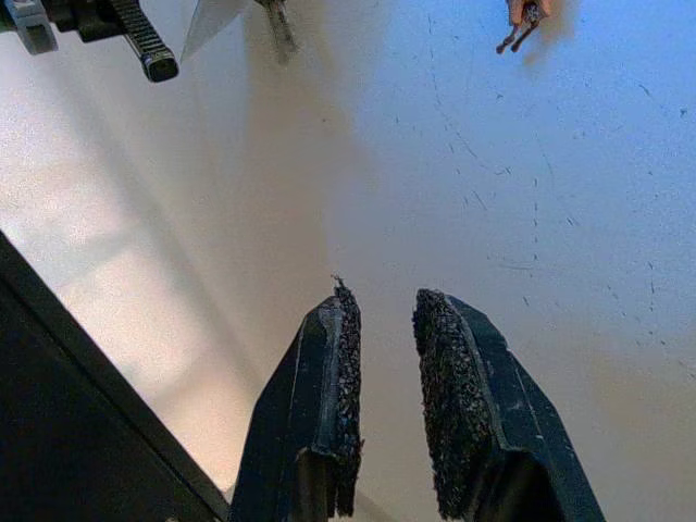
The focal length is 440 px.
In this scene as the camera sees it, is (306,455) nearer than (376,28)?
Yes

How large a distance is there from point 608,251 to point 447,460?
0.517 ft

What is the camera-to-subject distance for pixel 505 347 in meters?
0.084

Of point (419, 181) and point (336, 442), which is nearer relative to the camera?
point (336, 442)

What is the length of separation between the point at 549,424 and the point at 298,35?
9.63 inches

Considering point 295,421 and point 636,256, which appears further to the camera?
point 636,256

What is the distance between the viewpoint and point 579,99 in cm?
16.9

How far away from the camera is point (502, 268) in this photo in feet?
0.792

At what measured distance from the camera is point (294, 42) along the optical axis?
0.256 m

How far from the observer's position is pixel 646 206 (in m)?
0.174

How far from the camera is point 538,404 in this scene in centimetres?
7.4

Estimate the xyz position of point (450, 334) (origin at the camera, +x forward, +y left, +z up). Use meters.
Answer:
(0.088, -0.021, -0.017)

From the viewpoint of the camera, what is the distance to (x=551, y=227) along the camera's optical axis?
0.208 meters

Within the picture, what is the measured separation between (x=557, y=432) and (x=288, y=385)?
0.045 m

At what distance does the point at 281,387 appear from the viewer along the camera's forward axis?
0.078 m

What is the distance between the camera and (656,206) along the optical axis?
17.1cm

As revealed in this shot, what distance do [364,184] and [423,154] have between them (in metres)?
0.053

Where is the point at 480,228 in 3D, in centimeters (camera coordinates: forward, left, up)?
(23.9, -7.4, 1.3)

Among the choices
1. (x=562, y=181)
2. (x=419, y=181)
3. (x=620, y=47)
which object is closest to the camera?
(x=620, y=47)

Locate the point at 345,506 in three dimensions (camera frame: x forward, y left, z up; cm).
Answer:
(7.5, 0.0, -4.4)

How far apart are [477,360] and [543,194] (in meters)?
0.147

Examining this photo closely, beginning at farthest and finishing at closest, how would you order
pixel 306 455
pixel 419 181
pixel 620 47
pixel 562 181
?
1. pixel 419 181
2. pixel 562 181
3. pixel 620 47
4. pixel 306 455

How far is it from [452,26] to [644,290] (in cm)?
14.5
